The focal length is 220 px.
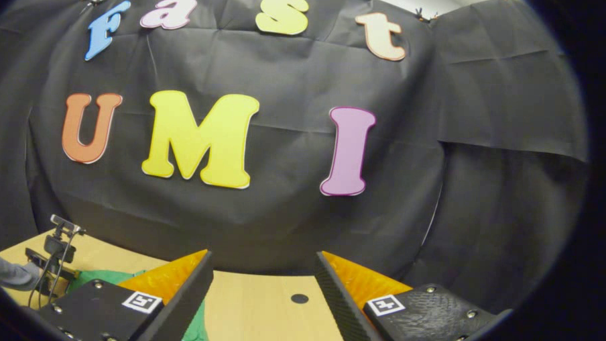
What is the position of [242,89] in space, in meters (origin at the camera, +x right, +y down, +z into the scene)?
(-0.187, -0.294, 0.623)

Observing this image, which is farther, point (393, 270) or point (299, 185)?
point (393, 270)

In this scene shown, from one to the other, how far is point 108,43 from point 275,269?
1273 mm

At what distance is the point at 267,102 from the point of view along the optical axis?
646 millimetres

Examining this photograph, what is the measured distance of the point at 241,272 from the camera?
67.6 cm

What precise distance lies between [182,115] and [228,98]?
0.541 ft

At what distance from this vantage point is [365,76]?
68.9 centimetres

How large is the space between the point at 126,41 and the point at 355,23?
3.170 feet

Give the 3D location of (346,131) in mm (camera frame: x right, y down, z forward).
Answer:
(144, -142, 684)

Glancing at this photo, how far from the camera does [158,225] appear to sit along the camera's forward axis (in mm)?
572

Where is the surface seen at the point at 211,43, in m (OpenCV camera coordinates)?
(-0.305, -0.509, 0.585)

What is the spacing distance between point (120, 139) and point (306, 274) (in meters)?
0.883

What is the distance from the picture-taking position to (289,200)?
0.671 m

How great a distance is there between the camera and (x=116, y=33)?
1.513 ft

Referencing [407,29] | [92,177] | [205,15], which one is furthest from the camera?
[407,29]

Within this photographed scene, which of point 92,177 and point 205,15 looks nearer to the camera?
point 92,177

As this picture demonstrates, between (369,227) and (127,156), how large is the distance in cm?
90.3

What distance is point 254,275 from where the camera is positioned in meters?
0.672

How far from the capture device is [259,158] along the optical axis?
651mm

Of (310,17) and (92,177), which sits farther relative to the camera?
(310,17)

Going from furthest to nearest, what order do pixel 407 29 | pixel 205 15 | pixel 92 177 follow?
pixel 407 29, pixel 205 15, pixel 92 177

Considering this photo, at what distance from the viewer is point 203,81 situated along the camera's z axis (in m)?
0.589

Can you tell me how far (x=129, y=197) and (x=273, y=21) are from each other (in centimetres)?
89.5
